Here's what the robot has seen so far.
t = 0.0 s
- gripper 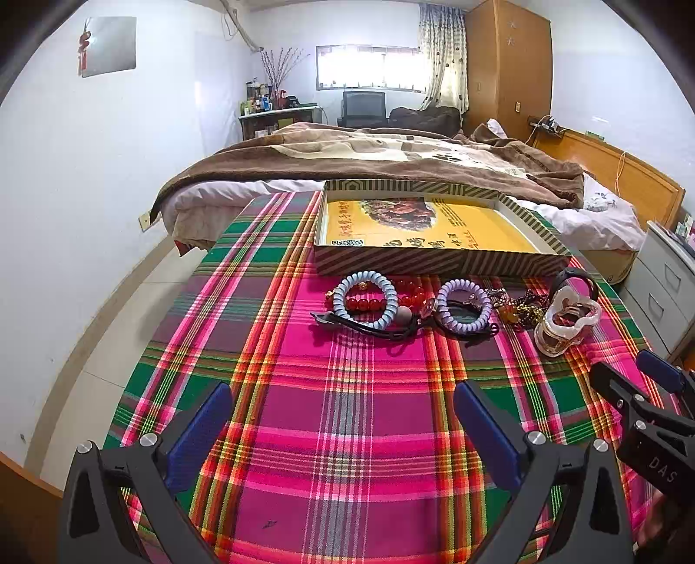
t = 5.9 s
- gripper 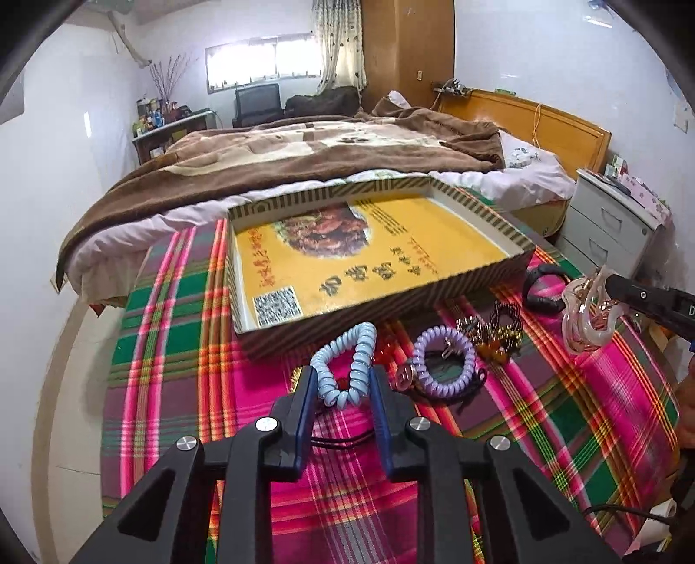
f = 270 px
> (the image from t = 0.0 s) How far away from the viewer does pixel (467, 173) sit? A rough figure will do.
Around 32 inches.
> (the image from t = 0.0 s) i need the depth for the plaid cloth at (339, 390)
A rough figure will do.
About 7 inches from the camera.
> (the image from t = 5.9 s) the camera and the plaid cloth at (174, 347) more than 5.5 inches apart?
yep
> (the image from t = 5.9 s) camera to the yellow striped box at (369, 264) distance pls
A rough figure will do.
10 inches.
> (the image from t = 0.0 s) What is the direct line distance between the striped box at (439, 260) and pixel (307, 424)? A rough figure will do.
8 inches or so.
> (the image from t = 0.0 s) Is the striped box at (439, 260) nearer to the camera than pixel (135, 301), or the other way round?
It looks like the striped box at (439, 260) is nearer.
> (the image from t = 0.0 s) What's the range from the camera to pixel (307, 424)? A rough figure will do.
Estimated at 6 inches.
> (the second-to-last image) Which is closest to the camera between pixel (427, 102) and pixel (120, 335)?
It's pixel (120, 335).
